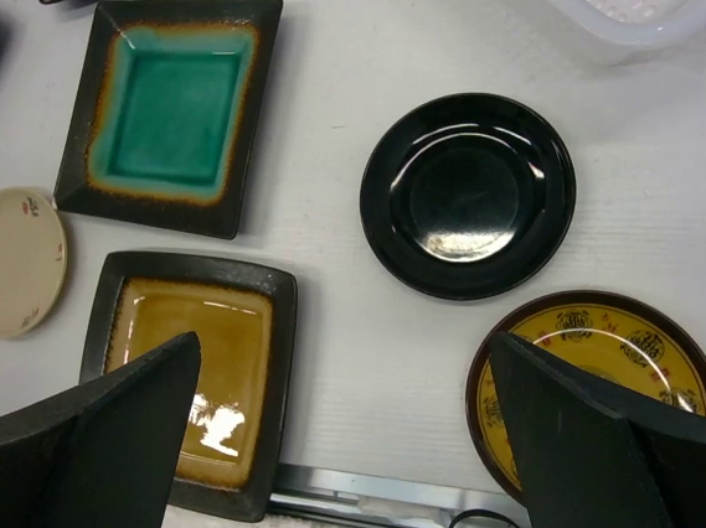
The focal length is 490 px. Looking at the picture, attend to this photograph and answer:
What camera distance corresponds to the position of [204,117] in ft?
1.392

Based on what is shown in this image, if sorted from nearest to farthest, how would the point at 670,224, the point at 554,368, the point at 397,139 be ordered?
the point at 554,368, the point at 670,224, the point at 397,139

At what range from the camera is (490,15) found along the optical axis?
1.206 feet

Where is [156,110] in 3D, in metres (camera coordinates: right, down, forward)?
(-0.178, -0.139, 0.441)

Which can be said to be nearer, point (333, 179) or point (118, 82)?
point (333, 179)

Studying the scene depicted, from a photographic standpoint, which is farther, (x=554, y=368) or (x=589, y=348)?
(x=589, y=348)

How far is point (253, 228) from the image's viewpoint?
1.339 feet

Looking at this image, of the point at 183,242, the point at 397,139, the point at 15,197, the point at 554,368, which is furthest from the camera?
the point at 15,197

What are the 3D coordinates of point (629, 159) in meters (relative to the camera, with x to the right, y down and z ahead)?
(0.185, -0.070, 0.327)

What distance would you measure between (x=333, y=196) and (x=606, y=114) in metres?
0.203

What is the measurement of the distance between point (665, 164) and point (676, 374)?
5.34 inches

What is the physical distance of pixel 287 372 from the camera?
362 millimetres

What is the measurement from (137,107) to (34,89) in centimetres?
15.6

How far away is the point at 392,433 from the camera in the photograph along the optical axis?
0.353 m

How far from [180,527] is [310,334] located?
0.193 m

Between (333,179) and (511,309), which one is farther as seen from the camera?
(333,179)

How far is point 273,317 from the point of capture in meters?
0.374

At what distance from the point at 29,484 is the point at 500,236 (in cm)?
31.5

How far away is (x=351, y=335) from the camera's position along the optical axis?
1.217ft

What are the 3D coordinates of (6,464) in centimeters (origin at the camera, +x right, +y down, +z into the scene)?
(-4.7, 2.7, 6.5)

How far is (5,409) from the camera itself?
0.467 meters

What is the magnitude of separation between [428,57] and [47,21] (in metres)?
0.421

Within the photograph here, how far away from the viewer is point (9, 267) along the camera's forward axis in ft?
1.586
